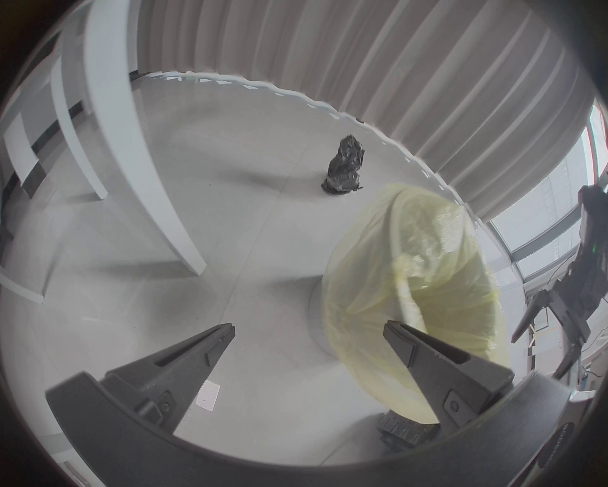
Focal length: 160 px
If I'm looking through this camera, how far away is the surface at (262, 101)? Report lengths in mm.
659 mm
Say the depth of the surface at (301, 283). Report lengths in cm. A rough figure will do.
34 cm
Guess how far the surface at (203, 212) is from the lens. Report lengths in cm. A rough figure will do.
34 cm
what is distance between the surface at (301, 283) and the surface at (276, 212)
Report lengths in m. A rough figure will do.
0.18 m
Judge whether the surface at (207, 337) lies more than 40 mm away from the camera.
Yes
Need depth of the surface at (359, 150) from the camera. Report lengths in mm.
366 mm
